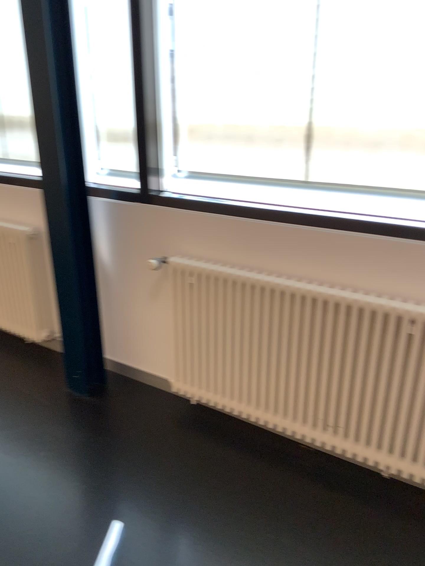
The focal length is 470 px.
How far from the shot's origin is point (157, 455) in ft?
7.12

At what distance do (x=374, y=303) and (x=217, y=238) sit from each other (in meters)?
0.74

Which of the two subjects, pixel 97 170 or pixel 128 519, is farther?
pixel 97 170

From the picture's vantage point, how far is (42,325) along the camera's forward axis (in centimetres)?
282

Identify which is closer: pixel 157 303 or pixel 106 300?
pixel 157 303

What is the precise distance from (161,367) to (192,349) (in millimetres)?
253

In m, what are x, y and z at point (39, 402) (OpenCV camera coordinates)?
(-0.92, 0.68, 2.53)

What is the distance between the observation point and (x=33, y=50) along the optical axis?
2.08 metres

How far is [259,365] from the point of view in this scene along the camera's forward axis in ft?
6.97

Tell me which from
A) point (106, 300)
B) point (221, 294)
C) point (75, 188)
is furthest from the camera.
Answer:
point (106, 300)

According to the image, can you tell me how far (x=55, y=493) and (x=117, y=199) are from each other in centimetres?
138

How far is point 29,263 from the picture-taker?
2789mm

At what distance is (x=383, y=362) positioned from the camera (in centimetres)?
188

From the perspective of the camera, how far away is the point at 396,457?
6.61 feet

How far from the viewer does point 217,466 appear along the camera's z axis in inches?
83.2

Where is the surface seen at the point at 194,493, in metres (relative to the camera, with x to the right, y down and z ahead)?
(-0.07, 0.91, 1.97)

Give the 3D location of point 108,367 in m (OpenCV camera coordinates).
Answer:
(-0.62, 0.54, 2.83)

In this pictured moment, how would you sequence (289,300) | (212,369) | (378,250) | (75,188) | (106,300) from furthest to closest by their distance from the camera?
1. (106,300)
2. (75,188)
3. (212,369)
4. (289,300)
5. (378,250)

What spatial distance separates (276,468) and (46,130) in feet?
6.24

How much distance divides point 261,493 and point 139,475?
53 cm

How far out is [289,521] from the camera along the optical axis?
184cm

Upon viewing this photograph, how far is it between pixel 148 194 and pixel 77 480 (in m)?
1.34

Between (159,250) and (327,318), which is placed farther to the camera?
(159,250)
